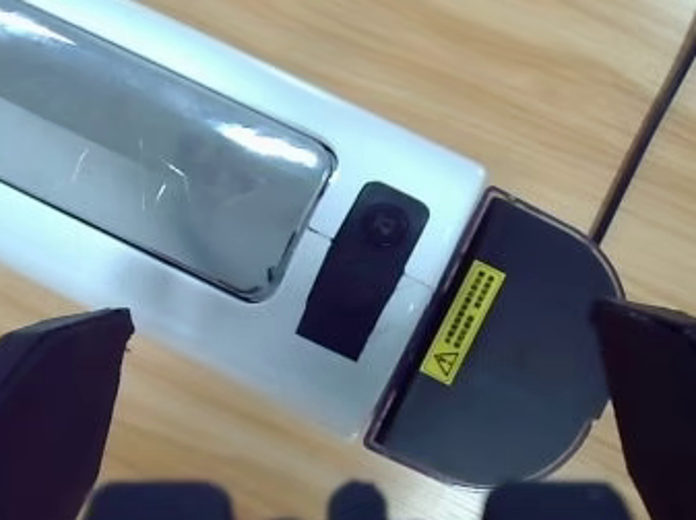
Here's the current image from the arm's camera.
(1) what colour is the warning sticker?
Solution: the warning sticker is yellow with black markings.
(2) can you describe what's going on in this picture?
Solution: a pale, smooth device with a shiny panel and a dark rounded end piece is lying diagonally on a wood-grain surface. two dark gripper fingers reach in from the left and right sides. a dark cable or rod runs off toward the upper right.
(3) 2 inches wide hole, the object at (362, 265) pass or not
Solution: Yes
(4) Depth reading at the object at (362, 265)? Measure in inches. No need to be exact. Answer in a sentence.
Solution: The depth of the object at (362, 265) is 7 inches.
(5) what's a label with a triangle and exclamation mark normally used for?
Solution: warning people about a hazard
